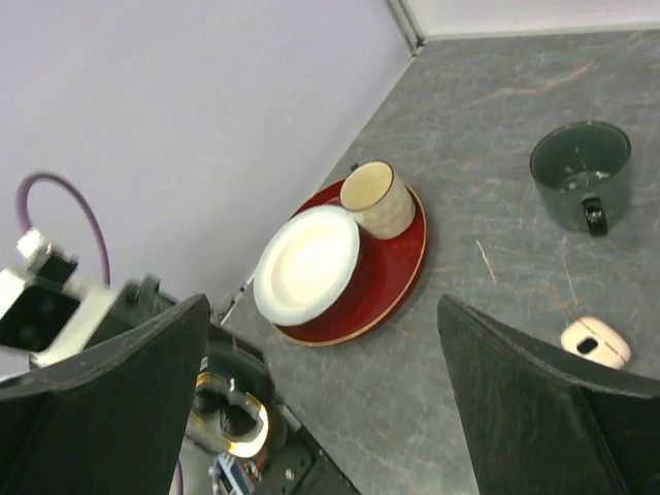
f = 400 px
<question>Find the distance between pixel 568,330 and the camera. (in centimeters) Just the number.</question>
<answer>39.6</answer>
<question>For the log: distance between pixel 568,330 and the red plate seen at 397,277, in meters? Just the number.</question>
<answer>0.225</answer>
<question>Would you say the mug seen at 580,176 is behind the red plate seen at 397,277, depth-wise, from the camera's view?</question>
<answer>no</answer>
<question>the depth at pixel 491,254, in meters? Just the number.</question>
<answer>0.507</answer>
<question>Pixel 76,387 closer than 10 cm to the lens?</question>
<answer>yes</answer>
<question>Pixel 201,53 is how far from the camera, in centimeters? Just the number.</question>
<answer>64.5</answer>
